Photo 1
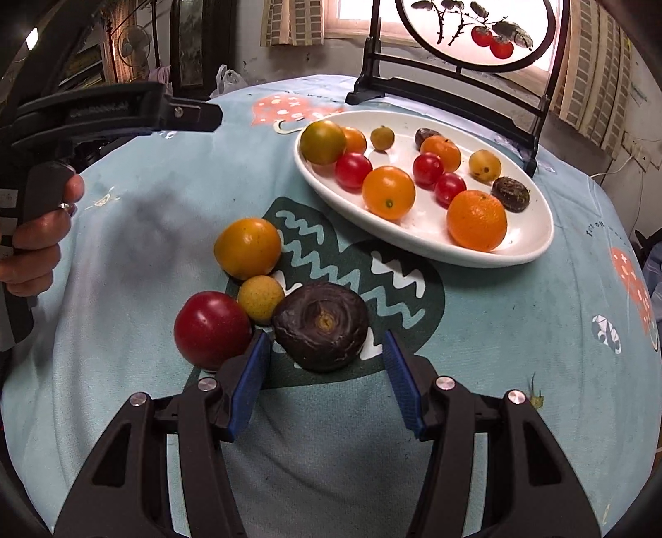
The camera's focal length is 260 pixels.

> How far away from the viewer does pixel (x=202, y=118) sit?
0.111 meters
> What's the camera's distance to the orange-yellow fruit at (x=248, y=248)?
0.131 meters
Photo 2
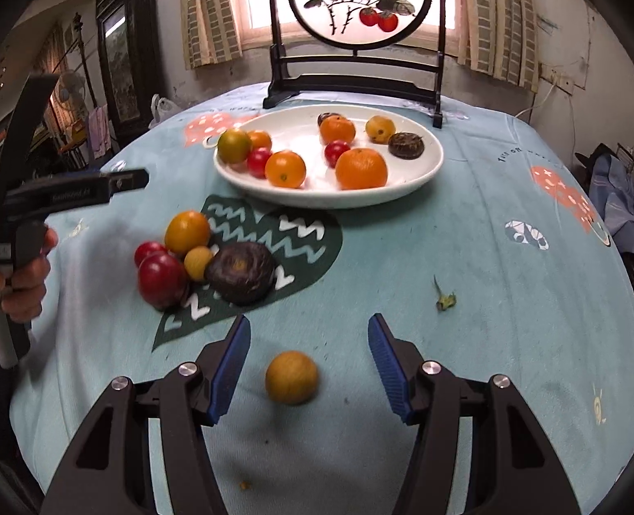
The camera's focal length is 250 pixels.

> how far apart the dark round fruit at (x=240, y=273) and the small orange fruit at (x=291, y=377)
0.076 meters
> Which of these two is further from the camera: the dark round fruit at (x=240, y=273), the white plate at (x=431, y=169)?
The white plate
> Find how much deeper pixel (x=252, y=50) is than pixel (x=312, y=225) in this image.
0.705 meters
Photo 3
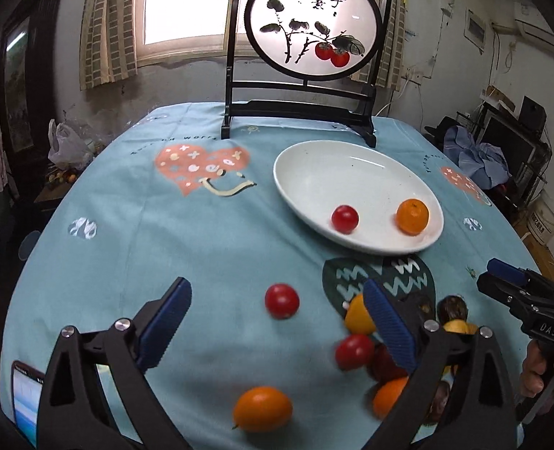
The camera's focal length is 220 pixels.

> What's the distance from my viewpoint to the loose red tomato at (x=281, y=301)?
0.170 meters
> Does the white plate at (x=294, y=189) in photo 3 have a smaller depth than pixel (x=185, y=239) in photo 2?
No
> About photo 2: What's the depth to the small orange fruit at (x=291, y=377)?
0.109 meters
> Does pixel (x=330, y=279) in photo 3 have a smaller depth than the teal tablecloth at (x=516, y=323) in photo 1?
No
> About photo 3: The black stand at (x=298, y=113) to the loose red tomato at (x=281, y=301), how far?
0.444 meters
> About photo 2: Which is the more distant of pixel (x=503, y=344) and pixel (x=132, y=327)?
Pixel (x=132, y=327)
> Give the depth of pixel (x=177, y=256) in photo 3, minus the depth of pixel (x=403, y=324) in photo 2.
0.064 meters
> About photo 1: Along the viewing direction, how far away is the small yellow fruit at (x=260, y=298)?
0.124 meters
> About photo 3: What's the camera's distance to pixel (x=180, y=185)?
0.282 meters
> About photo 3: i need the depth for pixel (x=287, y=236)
0.239 meters
